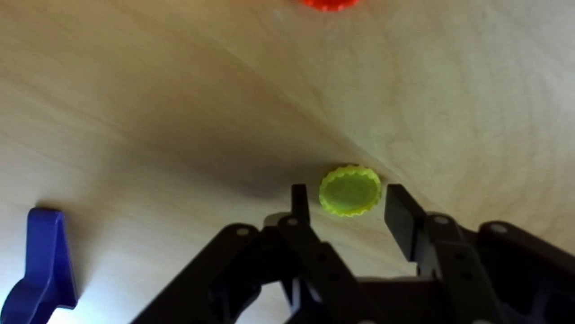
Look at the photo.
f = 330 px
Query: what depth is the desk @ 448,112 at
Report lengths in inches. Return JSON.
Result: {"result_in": 5.7}
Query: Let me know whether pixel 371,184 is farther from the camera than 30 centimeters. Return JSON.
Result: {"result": false}
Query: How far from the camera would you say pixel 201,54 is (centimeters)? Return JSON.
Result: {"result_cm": 12.8}
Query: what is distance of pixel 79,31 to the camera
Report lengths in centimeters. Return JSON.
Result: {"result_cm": 12.2}
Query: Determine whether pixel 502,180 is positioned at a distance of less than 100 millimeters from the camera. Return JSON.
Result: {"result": false}
